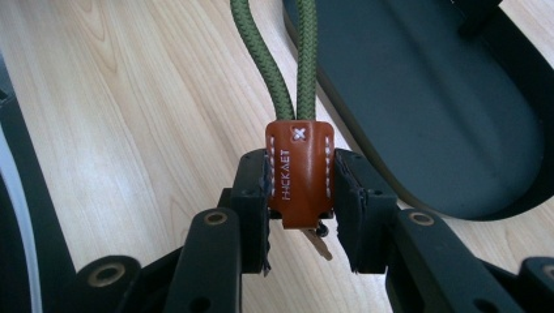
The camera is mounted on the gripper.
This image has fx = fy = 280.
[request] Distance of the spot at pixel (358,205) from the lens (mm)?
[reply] The camera is separated from the spot at pixel (358,205) by 73 millimeters.
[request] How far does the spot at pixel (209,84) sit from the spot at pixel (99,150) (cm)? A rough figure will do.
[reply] A string stretched from the spot at pixel (99,150) to the spot at pixel (209,84) would measure 12 centimeters.
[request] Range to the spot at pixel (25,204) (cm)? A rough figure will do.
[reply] The spot at pixel (25,204) appears at a camera distance of 26 centimeters.
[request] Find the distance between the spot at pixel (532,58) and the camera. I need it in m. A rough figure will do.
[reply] Measured from the camera, the spot at pixel (532,58) is 0.23 meters away.
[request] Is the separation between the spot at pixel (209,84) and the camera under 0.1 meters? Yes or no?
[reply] no
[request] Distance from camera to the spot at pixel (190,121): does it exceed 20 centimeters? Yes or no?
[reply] yes
